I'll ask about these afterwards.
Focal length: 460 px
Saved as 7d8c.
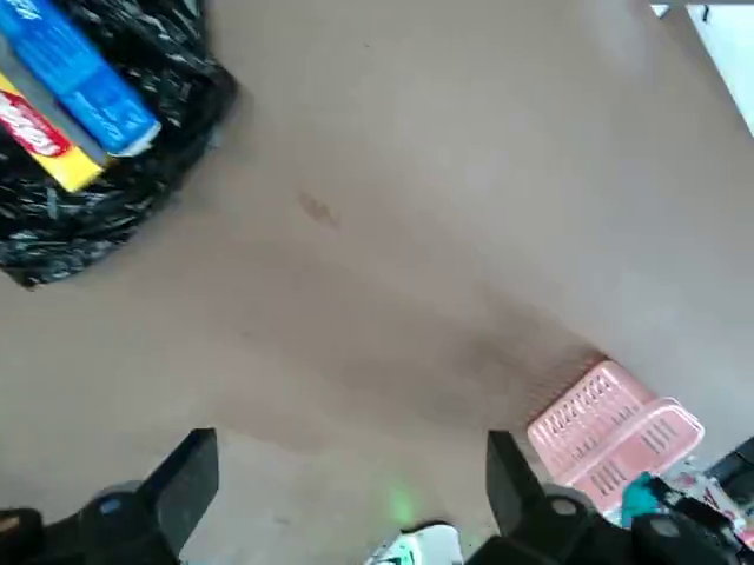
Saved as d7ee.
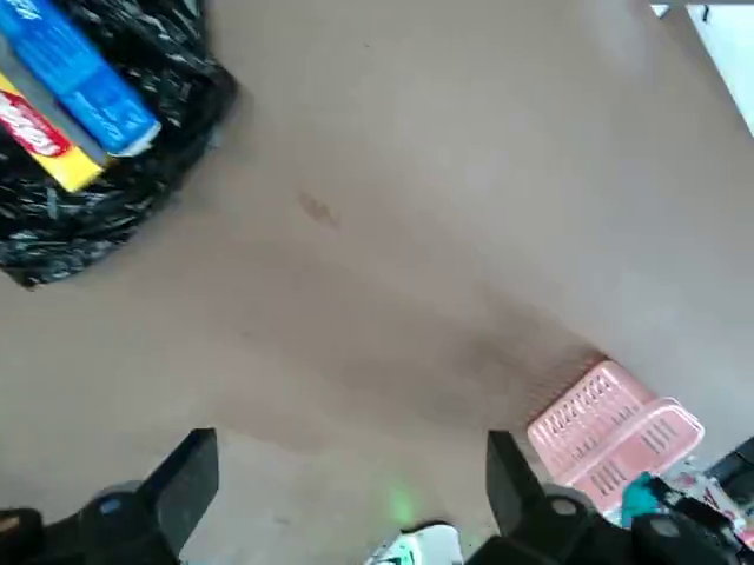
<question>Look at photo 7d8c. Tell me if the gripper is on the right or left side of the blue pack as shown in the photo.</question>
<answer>Right</answer>
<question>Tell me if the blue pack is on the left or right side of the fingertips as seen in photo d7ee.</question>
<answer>Left</answer>
